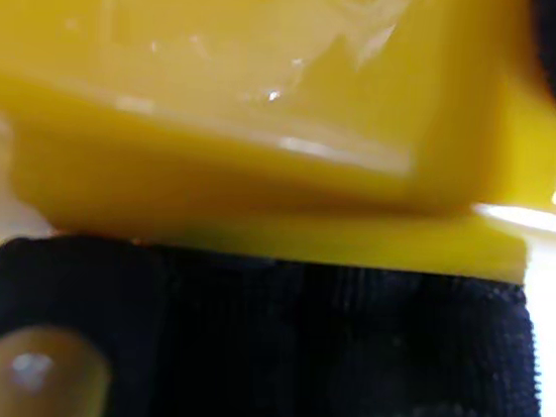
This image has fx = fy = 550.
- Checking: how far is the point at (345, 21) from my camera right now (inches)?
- 2.7 in
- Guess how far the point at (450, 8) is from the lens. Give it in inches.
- 2.9 in
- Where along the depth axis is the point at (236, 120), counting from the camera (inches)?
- 2.5 in
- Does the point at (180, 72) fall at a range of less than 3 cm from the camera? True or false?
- false
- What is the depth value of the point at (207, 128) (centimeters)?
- 6.2 cm
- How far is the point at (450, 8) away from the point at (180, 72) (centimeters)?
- 3.9 cm
